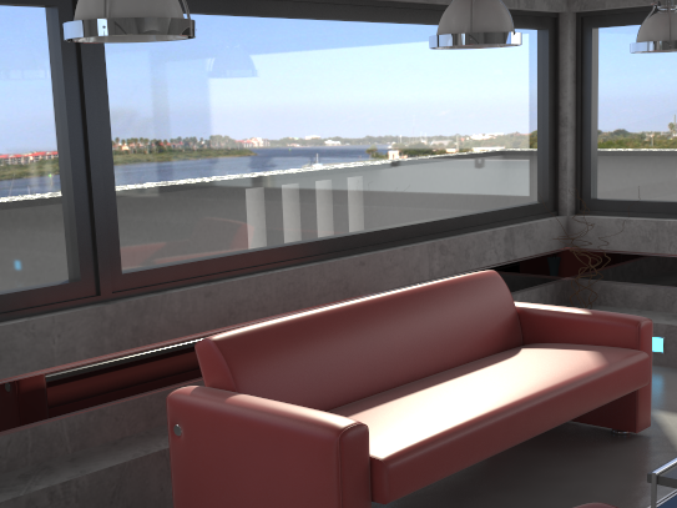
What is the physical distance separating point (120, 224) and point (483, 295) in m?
2.05

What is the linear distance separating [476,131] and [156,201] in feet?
9.34

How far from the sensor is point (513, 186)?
8.10 meters

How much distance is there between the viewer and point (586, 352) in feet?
19.2

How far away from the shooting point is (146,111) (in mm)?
5578

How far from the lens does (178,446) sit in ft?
15.6

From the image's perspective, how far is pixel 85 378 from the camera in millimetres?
5207

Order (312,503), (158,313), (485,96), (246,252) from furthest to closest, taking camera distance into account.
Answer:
(485,96), (246,252), (158,313), (312,503)

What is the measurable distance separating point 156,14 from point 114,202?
2.26 m

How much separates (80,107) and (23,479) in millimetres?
1725

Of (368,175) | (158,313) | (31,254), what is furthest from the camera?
(368,175)

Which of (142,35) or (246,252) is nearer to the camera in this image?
(142,35)

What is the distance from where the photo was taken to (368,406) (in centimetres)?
504

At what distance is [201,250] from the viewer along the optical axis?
19.3ft

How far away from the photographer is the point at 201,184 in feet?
19.3

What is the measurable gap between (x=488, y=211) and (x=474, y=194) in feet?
0.54

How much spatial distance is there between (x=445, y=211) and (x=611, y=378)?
7.42ft

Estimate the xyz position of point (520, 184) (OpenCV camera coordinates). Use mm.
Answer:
(1341, -511, 8172)

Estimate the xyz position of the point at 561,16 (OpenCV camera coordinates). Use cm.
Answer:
(165, -174, 825)

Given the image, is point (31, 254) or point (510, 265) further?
point (510, 265)

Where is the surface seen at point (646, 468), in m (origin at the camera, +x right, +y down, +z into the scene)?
(1.56, 1.09, 5.53)

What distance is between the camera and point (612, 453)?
19.0 feet

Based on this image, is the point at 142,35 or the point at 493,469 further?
the point at 493,469
